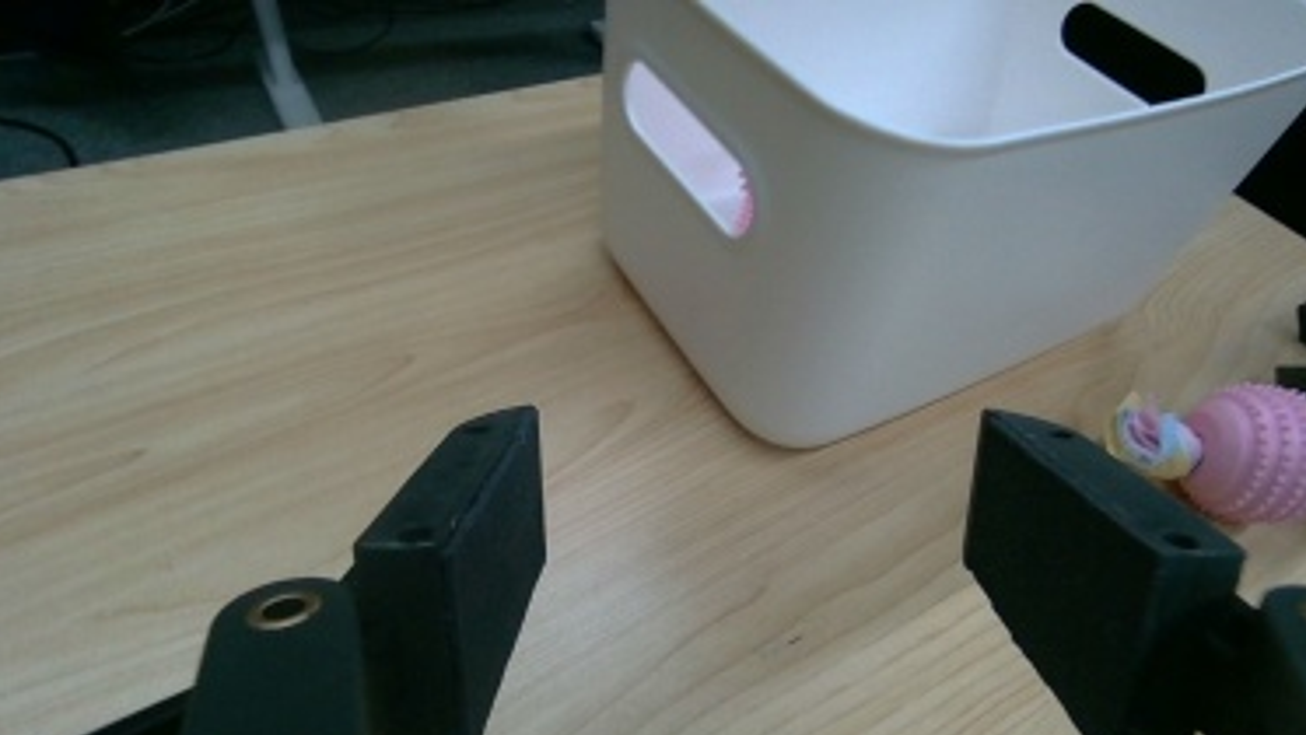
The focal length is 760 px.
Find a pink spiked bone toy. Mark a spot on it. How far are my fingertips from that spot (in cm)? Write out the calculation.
Where the fingertips would meet: pixel (747, 471), depth ≈ 11.4 cm
Pink spiked bone toy: pixel (1262, 456), depth ≈ 28.5 cm
Ahead = object depth − fingertip depth = 28.5 − 11.4 = 17.1 cm
Right of the fingertips ≈ 21.0 cm
Down from the fingertips ≈ 0.6 cm
Total distance = √(ahead² + right² + down²) = √(17.1² + 21.0² + 0.6²) = 27.1 cm
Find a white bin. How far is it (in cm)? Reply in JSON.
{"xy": [901, 197], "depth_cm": 20.1}
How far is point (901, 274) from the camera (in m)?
0.226
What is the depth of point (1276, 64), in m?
0.313
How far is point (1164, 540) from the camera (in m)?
0.069
